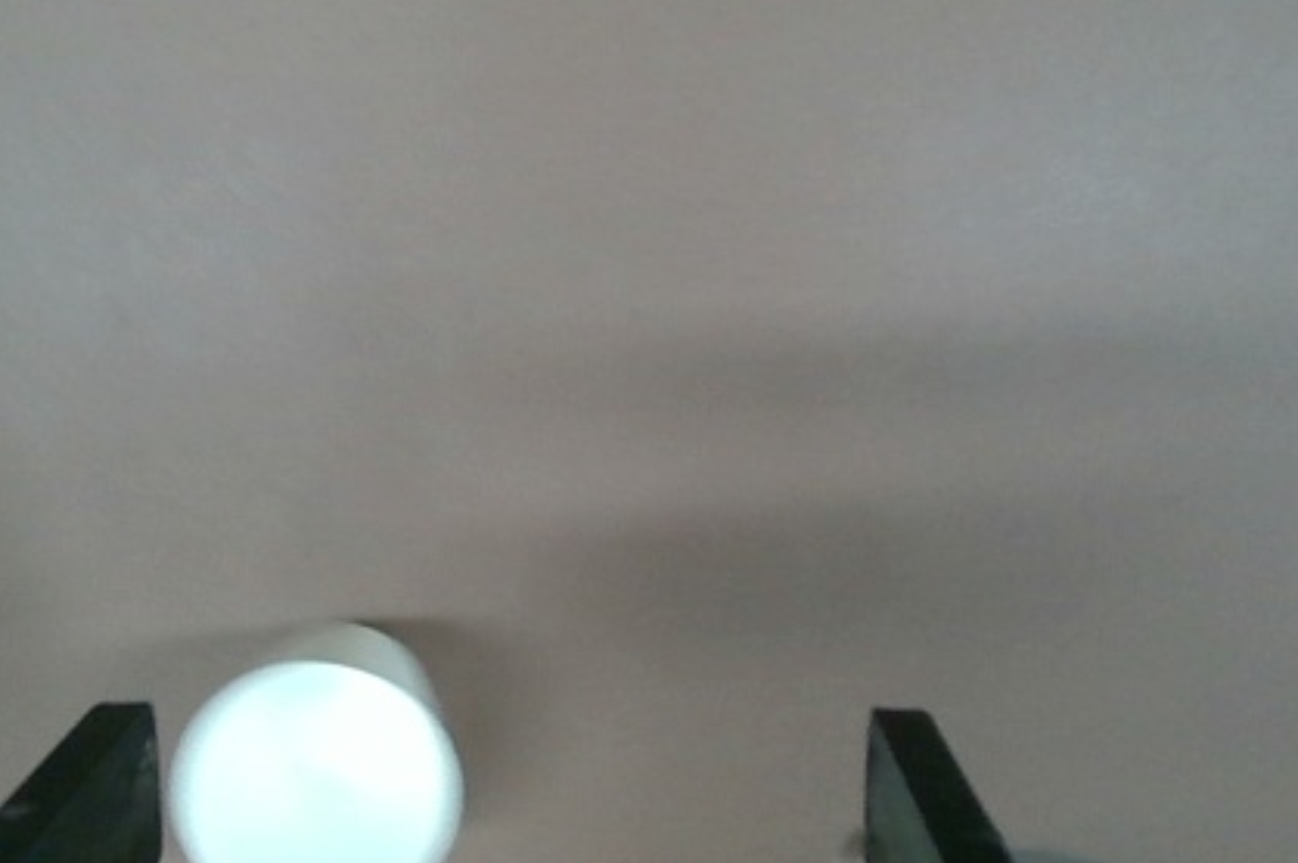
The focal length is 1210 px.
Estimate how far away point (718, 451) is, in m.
0.445
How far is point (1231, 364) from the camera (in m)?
0.467
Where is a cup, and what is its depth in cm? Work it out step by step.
Position in the image: (321, 780)
Endpoints: (183, 853), (442, 724)
Apparent size = sqrt((442 - 183)**2 + (853 - 724)**2) = 289 px
True size ~ 8.2 cm
Depth = focal length * true size / apparent size = 1210 * 8.2 / 289 = 34.3 cm
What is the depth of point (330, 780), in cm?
34.7
